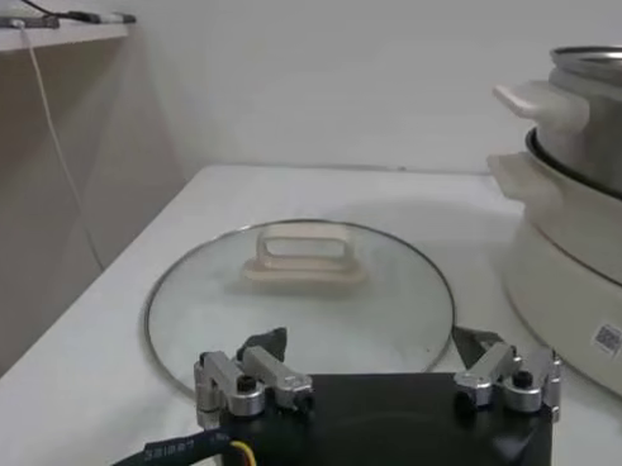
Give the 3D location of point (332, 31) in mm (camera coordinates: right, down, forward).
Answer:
(32, -292, 608)

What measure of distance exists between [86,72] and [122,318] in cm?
47.5

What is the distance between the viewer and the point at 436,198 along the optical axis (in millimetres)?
593

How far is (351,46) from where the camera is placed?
24.12 inches

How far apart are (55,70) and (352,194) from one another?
1.649ft

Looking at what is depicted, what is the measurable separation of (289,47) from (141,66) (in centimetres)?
23.3

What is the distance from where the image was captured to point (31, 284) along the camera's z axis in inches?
35.24

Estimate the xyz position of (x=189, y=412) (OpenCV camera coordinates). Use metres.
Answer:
(-0.084, 0.125, 0.298)

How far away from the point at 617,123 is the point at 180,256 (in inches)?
16.29

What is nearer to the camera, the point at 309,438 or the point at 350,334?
the point at 309,438

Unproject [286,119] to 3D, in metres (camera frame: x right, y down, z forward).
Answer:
(-0.037, -0.180, 0.676)

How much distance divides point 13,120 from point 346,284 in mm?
658

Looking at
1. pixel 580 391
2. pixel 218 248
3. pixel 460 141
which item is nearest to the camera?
pixel 580 391

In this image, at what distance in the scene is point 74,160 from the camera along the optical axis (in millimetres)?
753

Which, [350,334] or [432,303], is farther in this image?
[432,303]

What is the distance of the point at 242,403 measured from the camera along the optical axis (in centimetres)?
15.1

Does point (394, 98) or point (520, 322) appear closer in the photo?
point (520, 322)

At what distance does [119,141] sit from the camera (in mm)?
728

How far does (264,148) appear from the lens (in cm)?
70.3

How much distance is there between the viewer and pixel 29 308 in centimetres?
92.9

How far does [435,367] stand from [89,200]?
70.2cm

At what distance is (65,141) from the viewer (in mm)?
739

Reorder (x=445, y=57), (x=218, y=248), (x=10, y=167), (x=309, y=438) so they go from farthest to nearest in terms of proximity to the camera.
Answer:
(x=10, y=167) > (x=445, y=57) > (x=218, y=248) > (x=309, y=438)
